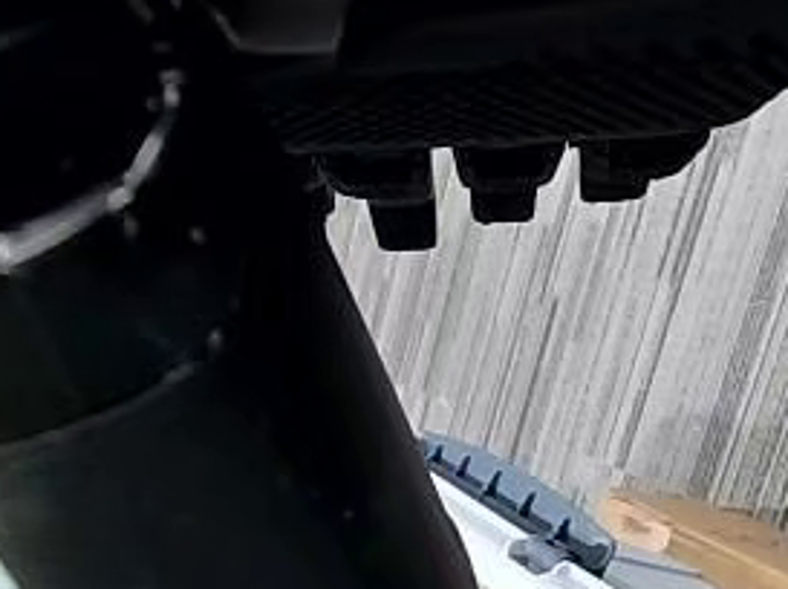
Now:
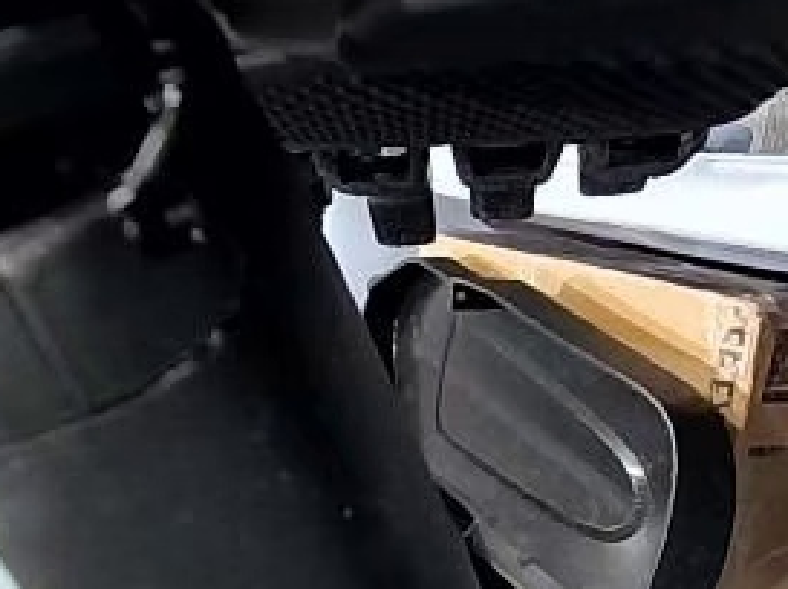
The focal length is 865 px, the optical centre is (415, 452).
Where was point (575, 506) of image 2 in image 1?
out of view
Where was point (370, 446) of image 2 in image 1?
on the gripper
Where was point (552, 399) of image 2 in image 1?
out of view
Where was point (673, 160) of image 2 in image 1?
on the gripper
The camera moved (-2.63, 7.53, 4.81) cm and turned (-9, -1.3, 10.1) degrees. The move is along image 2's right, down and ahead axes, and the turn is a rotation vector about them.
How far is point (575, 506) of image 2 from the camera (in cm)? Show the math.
In image 1: out of view, so can't triangulate
Depth by eye ≈ 38.8 cm
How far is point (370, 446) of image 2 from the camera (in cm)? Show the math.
In image 1: it moves with the camera, so can't triangulate
Depth by eye ≈ 6.4 cm
